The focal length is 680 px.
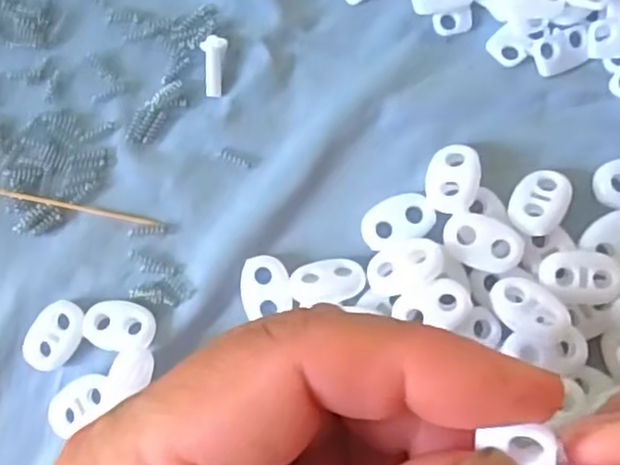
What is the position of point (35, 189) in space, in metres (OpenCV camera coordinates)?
(-0.089, -0.014, 0.212)

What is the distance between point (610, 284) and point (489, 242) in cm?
3.4

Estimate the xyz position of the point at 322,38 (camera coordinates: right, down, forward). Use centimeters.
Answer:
(0.4, -6.3, 22.1)

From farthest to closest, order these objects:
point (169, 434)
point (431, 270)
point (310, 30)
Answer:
point (310, 30) > point (431, 270) > point (169, 434)

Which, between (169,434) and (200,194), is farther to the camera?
(200,194)

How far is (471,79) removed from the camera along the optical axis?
0.219m

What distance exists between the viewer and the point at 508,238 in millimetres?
205

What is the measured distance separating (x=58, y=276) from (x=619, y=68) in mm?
185

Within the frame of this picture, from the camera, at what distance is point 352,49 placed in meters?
0.220

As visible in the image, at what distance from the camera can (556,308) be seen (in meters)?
0.197

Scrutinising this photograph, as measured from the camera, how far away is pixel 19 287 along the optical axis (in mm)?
210

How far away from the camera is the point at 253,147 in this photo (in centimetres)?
21.6

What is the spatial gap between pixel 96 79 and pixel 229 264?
0.248 ft

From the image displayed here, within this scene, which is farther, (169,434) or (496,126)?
(496,126)

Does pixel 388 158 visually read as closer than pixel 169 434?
No

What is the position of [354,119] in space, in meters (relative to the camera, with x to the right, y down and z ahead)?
(0.014, -0.036, 0.216)

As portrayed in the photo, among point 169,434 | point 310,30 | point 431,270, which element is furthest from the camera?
point 310,30

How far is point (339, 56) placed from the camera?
22.0 centimetres

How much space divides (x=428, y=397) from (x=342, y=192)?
0.113 metres

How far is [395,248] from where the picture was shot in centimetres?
20.6

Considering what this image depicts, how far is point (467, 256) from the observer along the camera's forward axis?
0.671ft

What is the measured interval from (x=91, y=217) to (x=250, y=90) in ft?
0.216
